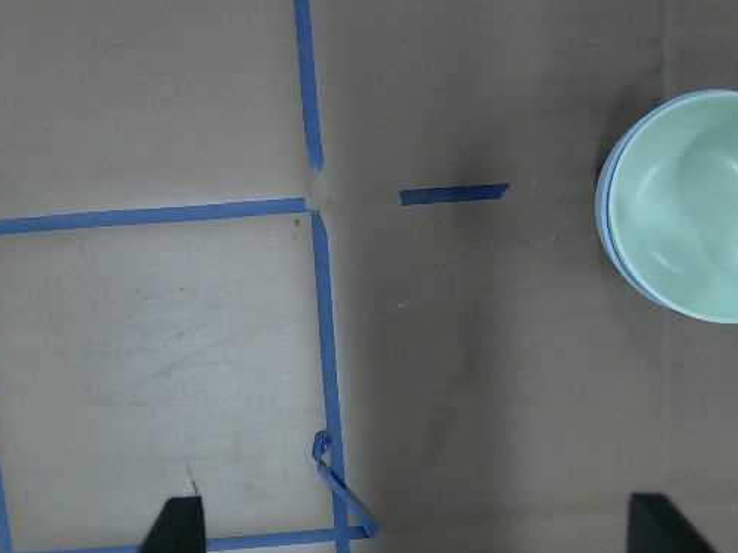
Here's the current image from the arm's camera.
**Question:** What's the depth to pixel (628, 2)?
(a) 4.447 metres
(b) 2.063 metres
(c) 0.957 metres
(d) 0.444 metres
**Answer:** (d)

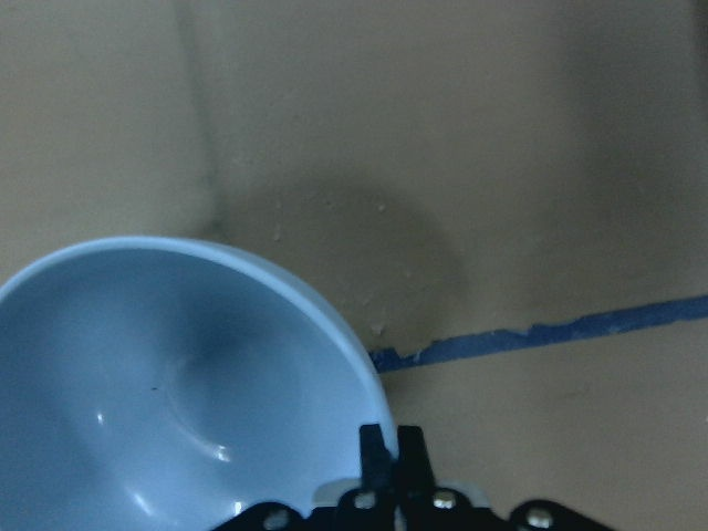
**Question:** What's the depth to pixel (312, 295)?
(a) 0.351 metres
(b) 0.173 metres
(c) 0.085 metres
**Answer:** (b)

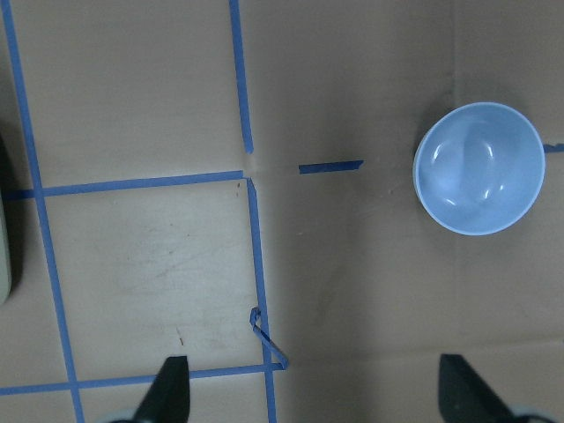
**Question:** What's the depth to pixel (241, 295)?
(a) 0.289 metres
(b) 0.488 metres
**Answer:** (b)

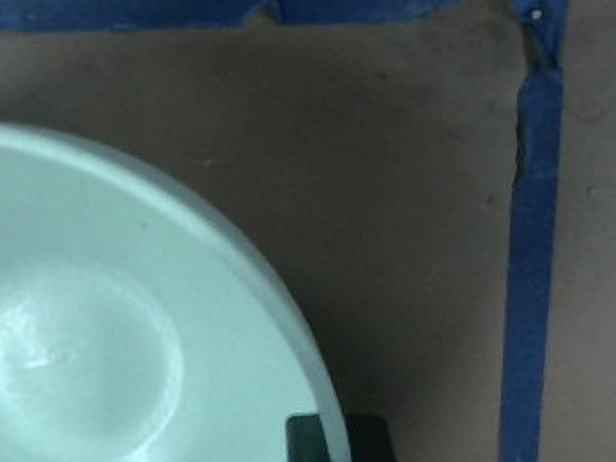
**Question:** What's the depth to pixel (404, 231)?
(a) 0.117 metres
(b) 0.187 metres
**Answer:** (b)

